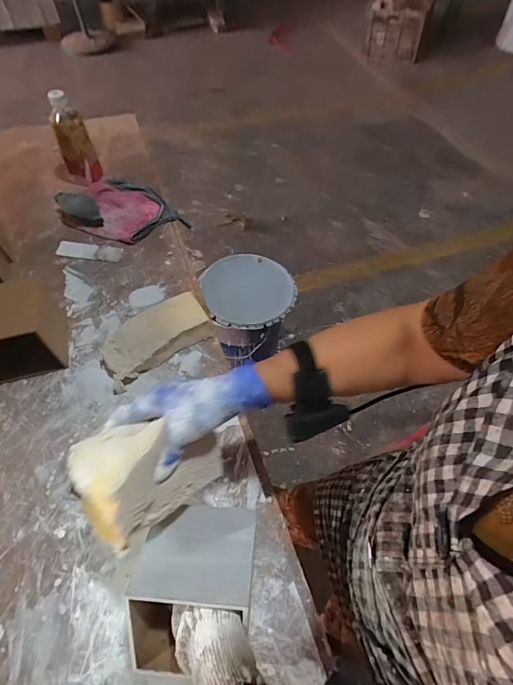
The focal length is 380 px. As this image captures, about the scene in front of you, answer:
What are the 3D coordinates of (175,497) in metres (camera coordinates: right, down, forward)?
(-0.080, 0.154, 0.377)

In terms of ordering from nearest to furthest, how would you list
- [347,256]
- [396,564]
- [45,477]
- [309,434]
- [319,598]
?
1. [396,564]
2. [309,434]
3. [45,477]
4. [319,598]
5. [347,256]

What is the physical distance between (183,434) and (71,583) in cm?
29.2

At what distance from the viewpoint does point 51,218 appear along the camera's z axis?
2.719 ft

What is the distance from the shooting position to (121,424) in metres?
0.366

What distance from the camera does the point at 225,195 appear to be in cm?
202.1

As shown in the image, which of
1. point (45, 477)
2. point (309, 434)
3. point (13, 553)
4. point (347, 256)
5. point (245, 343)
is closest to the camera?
point (309, 434)

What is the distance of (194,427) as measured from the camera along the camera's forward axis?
35.2 cm

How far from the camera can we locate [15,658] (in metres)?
0.431

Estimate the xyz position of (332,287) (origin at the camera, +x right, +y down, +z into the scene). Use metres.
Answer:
(0.307, -0.221, 1.530)

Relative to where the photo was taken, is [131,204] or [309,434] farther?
[131,204]

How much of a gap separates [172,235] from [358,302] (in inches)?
36.63

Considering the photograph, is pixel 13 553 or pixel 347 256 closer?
pixel 13 553

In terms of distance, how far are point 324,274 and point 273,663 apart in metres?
1.340

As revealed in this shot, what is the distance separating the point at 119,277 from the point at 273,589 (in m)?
0.585

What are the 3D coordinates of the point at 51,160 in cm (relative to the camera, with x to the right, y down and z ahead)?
(-51.1, -45.2, 94.8)

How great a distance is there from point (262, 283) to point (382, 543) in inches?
38.06

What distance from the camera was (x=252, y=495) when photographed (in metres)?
0.522

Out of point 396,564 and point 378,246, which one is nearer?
point 396,564

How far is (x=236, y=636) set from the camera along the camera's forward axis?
0.327 meters

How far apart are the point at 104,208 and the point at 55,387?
43.7cm

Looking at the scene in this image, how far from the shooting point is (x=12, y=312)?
635 mm

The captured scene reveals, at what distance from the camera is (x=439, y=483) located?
0.787ft
